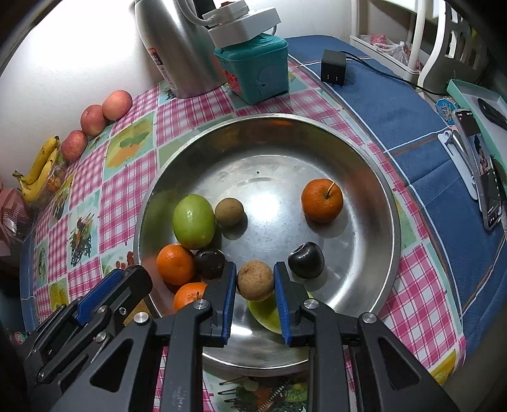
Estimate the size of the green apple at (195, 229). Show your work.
True size ≈ 4.6 cm
Endpoints: (186, 196), (201, 248)
Size in the image = sqrt((201 - 186)^2 + (248 - 196)^2) = 54 px
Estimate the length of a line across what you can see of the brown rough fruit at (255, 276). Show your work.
True size ≈ 2.5 cm
Endpoints: (255, 260), (255, 301)
Size in the image = 301 - 260 = 41 px
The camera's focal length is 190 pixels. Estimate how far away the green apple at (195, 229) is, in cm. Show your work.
Depth = focal length * true size / size in the image = 190 * 4.6 / 54 = 16.2 cm
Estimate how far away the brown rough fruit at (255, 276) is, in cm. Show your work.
Depth = focal length * true size / size in the image = 190 * 2.5 / 41 = 11.6 cm
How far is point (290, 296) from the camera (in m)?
0.084
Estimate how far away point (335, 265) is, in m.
0.148
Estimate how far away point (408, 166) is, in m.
0.162
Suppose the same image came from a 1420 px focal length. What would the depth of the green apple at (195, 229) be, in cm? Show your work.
Depth = focal length * true size / size in the image = 1420 * 4.6 / 54 = 121.0 cm
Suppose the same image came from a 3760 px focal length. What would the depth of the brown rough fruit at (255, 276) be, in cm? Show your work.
Depth = focal length * true size / size in the image = 3760 * 2.5 / 41 = 229.3 cm
